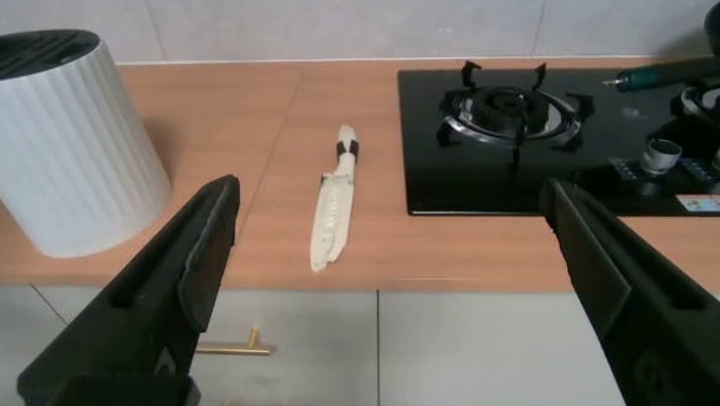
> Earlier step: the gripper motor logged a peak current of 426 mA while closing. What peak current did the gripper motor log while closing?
426 mA
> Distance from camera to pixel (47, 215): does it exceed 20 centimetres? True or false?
True
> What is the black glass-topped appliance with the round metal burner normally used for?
Heating and cooking food
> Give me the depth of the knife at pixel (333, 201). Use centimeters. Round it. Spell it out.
Forty-nine centimetres
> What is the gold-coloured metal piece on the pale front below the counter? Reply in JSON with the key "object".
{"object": "handle"}
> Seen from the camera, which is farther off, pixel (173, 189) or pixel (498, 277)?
Pixel (173, 189)
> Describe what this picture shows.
Two black gripper fingers reach toward a wood-coloured kitchen counter with a white ribbed container on the left, a long off-white item with a dark band in the middle, and a black gas cooktop on the right.
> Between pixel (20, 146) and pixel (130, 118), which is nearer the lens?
Pixel (20, 146)
